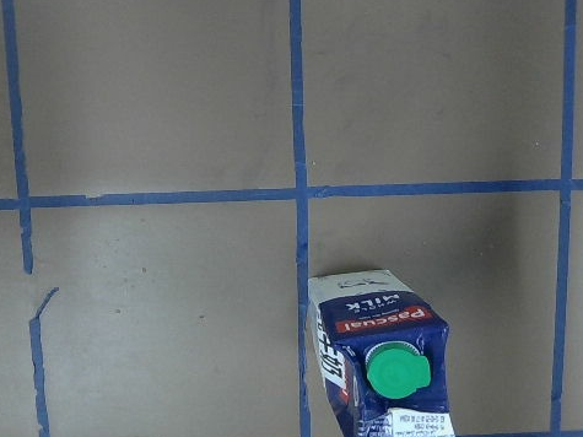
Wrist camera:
Quick one: depth of the spot at pixel (492,112)?

50.4 centimetres.

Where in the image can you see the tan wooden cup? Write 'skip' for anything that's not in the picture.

skip

How far away does the milk sit from the point where this was shot? Write 'skip' for anything that's not in the picture.

32.3 centimetres.

Please report the distance between the lens and the spot at pixel (160,7).

48.9 centimetres.

